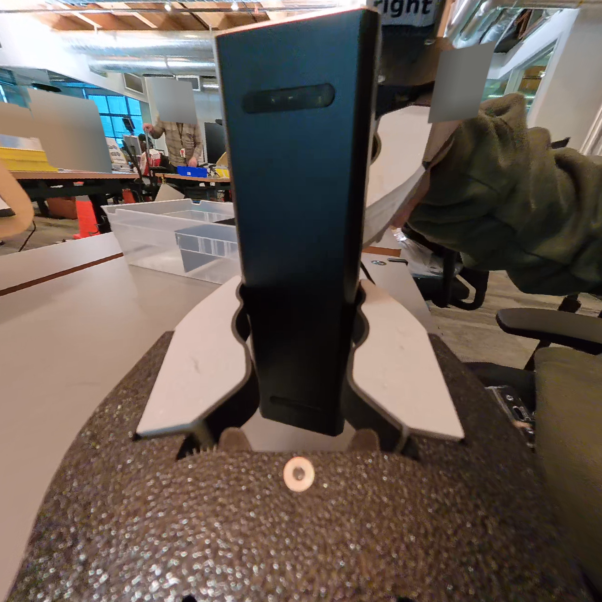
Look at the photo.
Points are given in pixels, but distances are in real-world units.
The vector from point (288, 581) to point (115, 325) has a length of 0.341 meters.
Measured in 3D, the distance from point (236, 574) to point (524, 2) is 4.143 meters.
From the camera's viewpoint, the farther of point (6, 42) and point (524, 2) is point (6, 42).
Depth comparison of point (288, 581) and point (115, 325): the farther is point (115, 325).
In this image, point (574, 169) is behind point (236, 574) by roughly 0.182 meters.
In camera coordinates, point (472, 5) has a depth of 2.446 meters.
